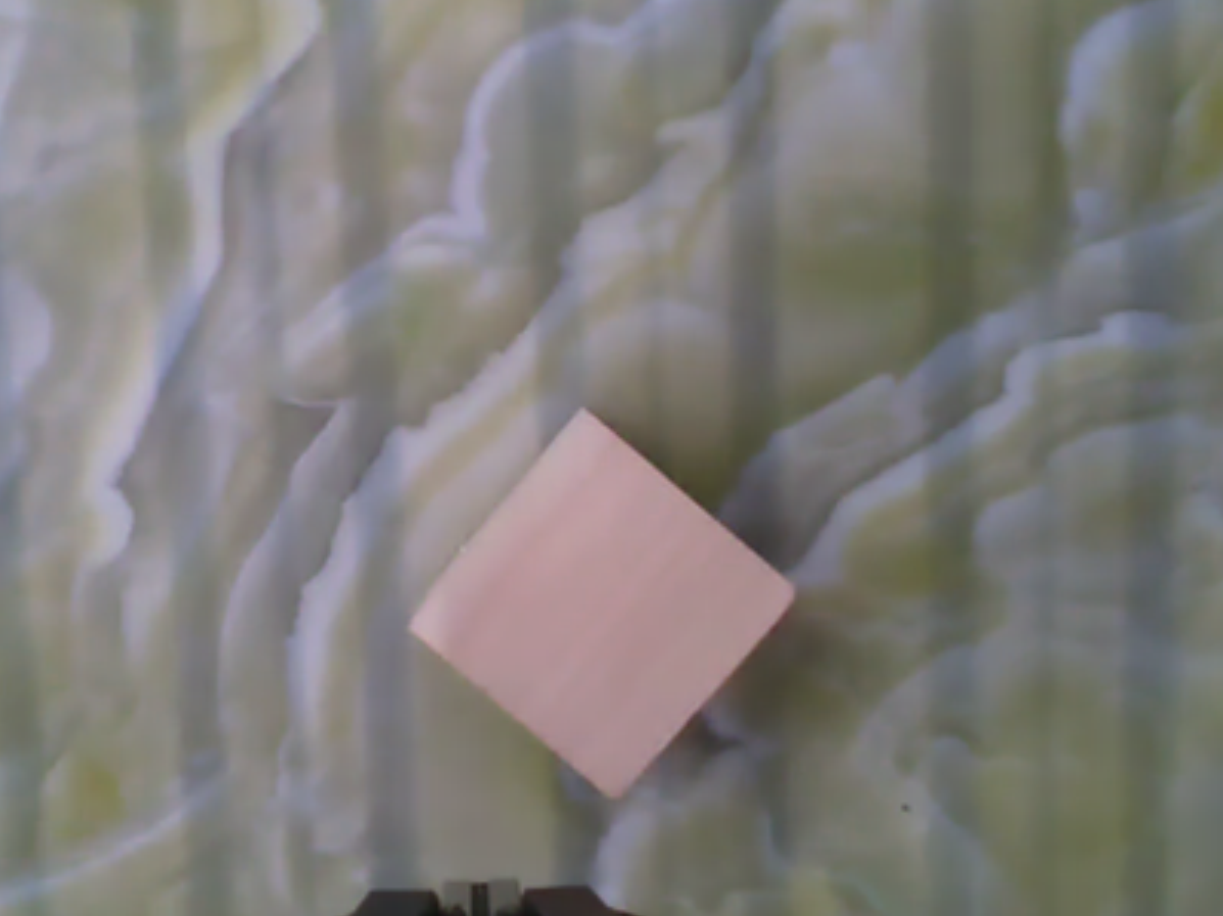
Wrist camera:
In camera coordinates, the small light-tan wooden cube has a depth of 245 millimeters.
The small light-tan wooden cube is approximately 49 millimeters in width.
